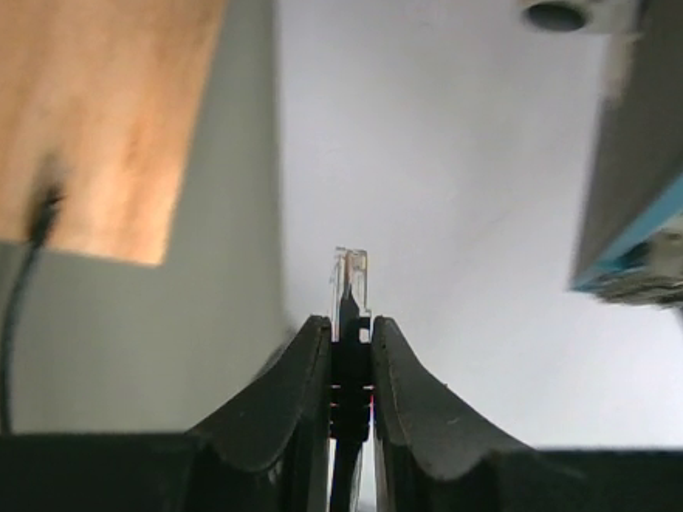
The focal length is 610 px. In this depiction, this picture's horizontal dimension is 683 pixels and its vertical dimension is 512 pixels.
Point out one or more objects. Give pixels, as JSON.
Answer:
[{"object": "clear plug", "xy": [350, 279]}]

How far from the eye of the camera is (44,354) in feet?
1.156

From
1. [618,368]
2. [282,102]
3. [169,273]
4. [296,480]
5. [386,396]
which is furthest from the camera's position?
[618,368]

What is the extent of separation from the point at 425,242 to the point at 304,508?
0.567 m

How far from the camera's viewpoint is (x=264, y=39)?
528 mm

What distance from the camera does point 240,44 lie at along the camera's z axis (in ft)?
1.614

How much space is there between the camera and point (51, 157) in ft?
1.020

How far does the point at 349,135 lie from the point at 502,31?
0.167 meters

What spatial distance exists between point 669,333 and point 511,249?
18.5 centimetres

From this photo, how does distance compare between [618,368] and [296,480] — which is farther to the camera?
[618,368]

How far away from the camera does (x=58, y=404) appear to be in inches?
14.59

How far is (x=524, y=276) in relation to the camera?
24.48 inches

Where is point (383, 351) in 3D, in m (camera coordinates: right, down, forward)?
(0.008, 0.018, 0.115)

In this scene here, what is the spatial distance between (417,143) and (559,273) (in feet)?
0.644

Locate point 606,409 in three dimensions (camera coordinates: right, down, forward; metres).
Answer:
(0.294, 0.170, 0.667)

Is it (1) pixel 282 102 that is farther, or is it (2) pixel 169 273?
(1) pixel 282 102

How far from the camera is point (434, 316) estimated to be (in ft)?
2.220

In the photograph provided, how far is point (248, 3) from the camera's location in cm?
48.9
